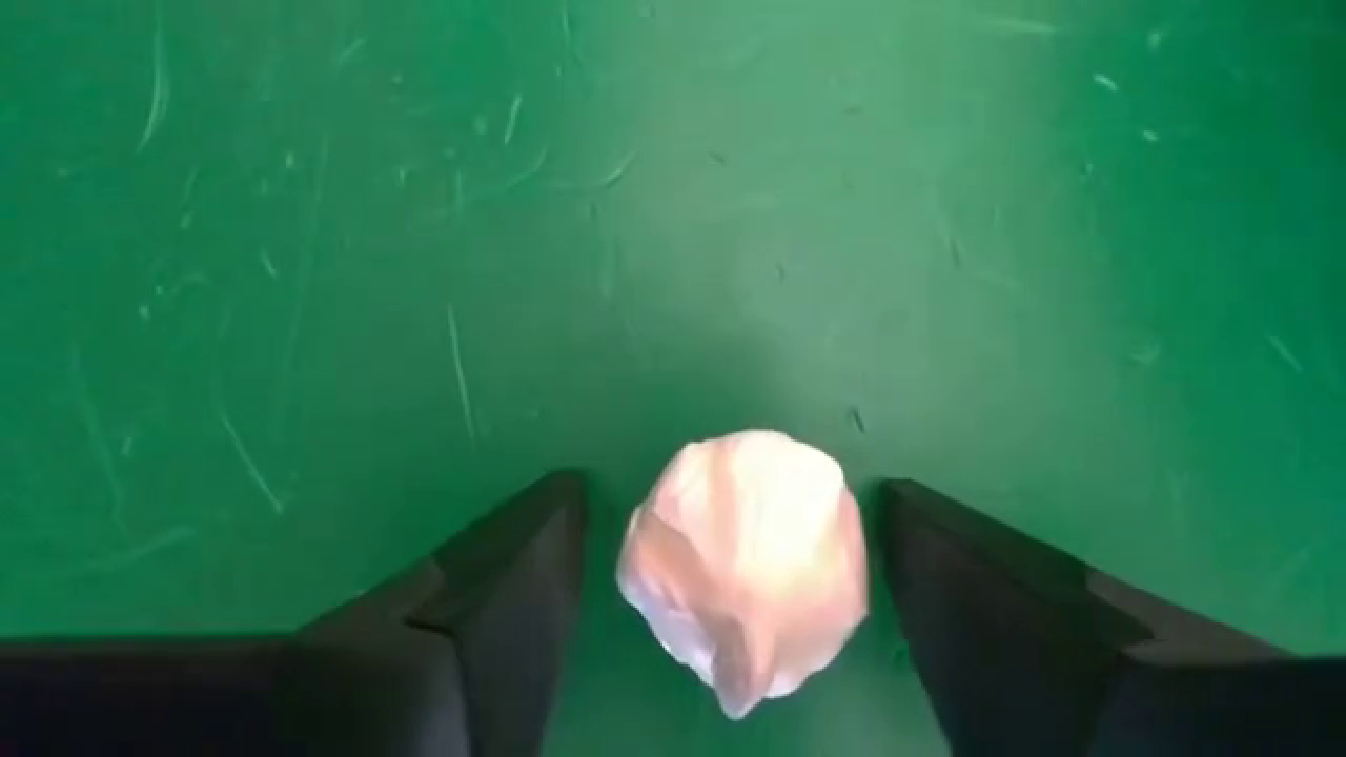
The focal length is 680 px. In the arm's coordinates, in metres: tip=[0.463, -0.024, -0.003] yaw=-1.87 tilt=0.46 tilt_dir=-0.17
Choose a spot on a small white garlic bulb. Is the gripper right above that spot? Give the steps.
Small white garlic bulb: pixel (747, 566)
Going straight down, the gripper lands at: (739, 497)
Error right in the picture ~ 0.000 m
Error up in the picture ~ -0.006 m
Picture right, in the arm's axes = (cos(yaw), sin(yaw)) = (cos(-1.87), sin(-1.87)) = (-0.295, -0.956)
Picture up, in the arm's axes = (-sin(yaw), cos(yaw)) = (0.956, -0.295)
Move = error right * picture right + error up * picture up = 0.000 * (-0.295, -0.956) + (-0.006) * (0.956, -0.295) = (-0.006, 0.002) m
Target = tip + move = (0.463, -0.024) + (-0.006, 0.002) = (0.457, -0.022) m
Distance to move = sqrt((-0.006)**2 + 0.002**2) = 0.006 m
Lined up (within 0.02 m)? 0.006 < 0.02, so yes
